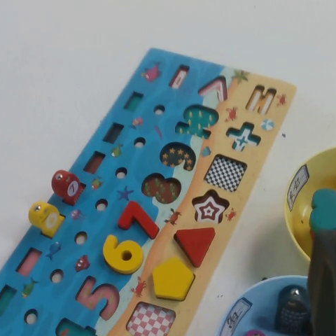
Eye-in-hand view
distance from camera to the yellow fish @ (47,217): 38.9 cm.
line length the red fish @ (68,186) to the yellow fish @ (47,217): 3.4 cm.
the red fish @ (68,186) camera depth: 40.2 cm.
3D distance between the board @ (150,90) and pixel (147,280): 21.9 cm.
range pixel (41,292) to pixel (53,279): 1.5 cm.
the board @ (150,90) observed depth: 48.5 cm.
